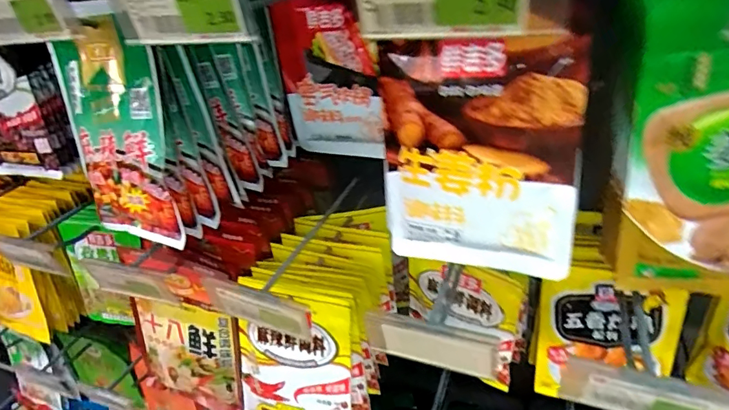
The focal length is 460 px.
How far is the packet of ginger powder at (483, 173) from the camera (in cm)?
30.6
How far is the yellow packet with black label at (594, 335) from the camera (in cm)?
44.3
